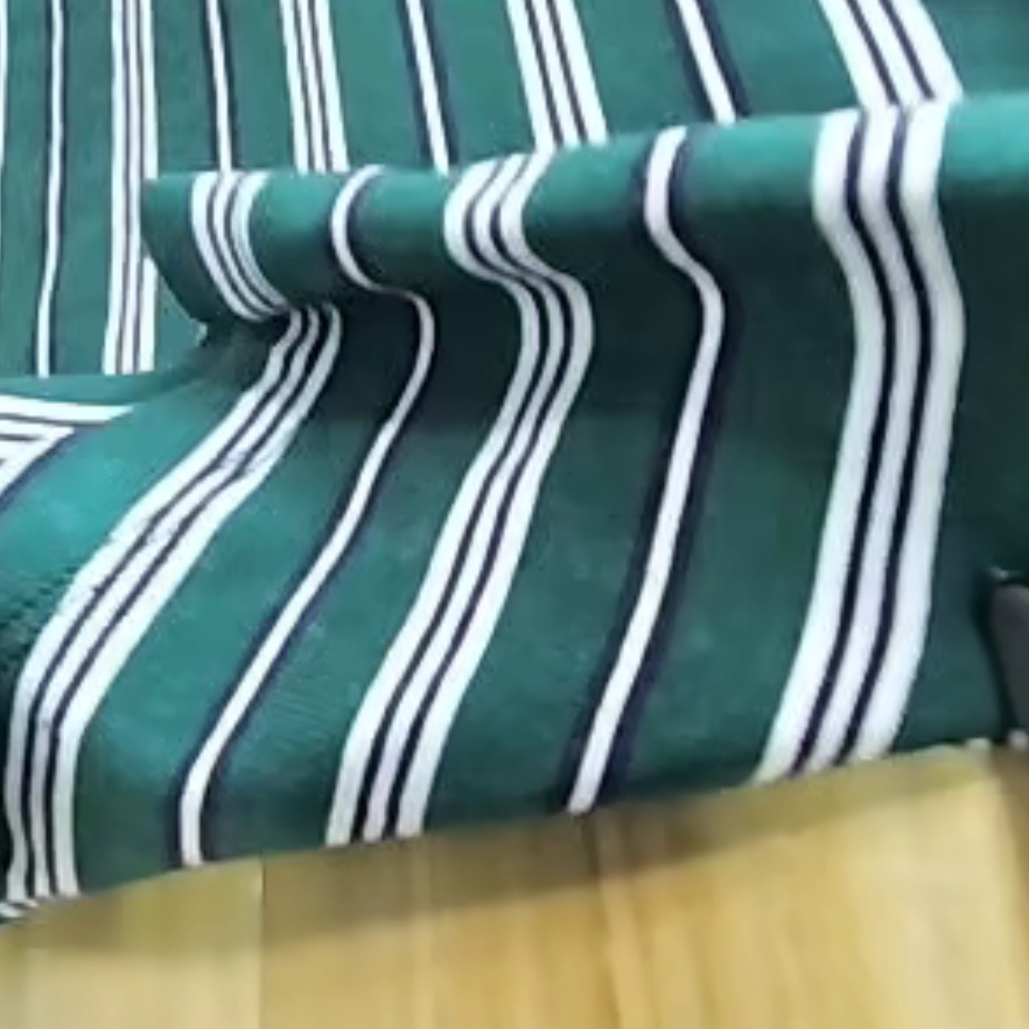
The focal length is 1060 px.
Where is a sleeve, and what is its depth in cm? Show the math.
Position in the image: (568, 481)
Edge pixels: (535, 155), (665, 793)
Apparent size = sqrt((665 - 535)^2 + (793 - 155)^2) = 651 px
Actual size ≈ 5.9 cm
Distance from the camera = focal length * actual size / apparent size = 1060 * 5.9 / 651 = 9.6 cm
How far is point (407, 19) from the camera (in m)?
0.151
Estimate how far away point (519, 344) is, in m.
0.102
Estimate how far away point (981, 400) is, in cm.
8.0
